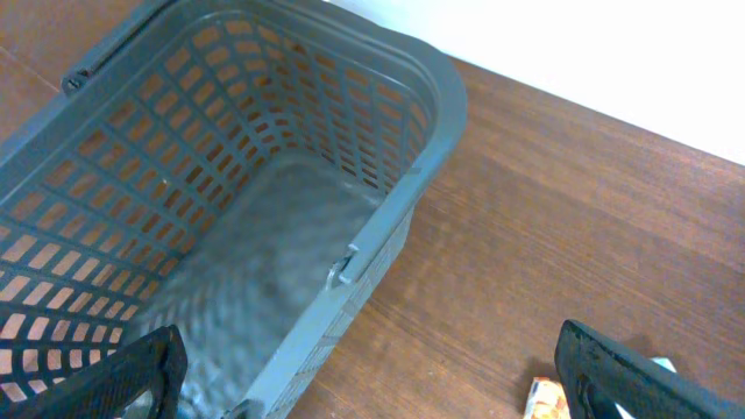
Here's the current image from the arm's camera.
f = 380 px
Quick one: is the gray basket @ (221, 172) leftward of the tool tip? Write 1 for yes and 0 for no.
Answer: 1
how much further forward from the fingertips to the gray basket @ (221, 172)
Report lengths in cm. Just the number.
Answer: 38.1
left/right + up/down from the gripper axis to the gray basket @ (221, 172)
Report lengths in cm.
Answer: left: 19.4 / down: 9.6
